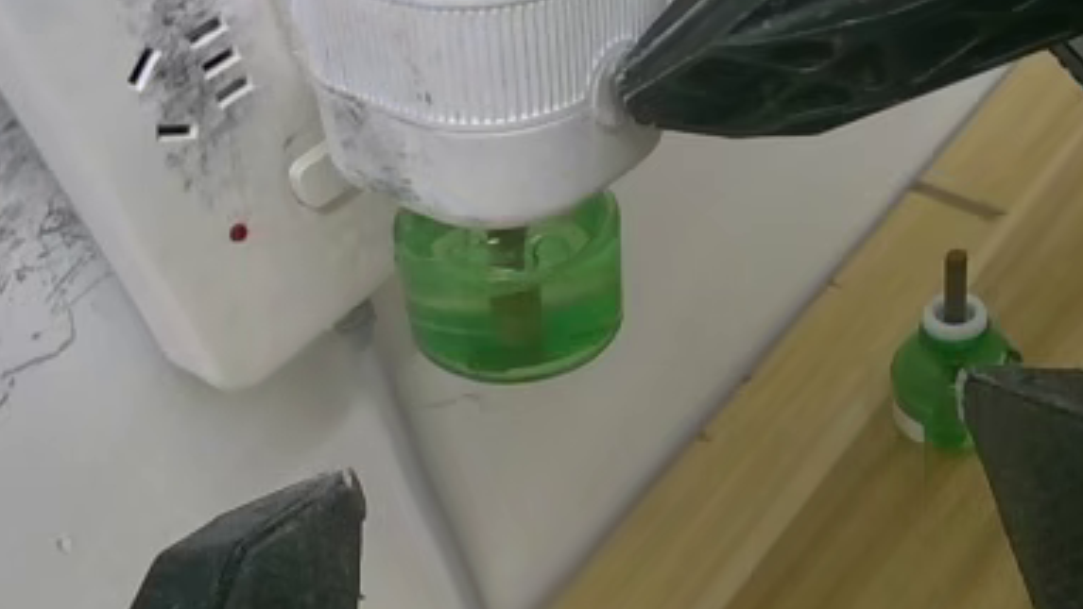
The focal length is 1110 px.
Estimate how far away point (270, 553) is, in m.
0.084
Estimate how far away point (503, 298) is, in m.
0.211
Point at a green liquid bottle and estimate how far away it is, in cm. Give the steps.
Position in the image: (506, 293)
Endpoints: (407, 303), (622, 282)
Span in pixels = √((622 − 407)² + (303 − 282)²) = 216 px
Actual span ≈ 4.3 cm
Depth = focal length × actual span / span in pixels = 1110 × 4.3 / 216 = 22.1 cm
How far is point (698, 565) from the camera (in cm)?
41.2
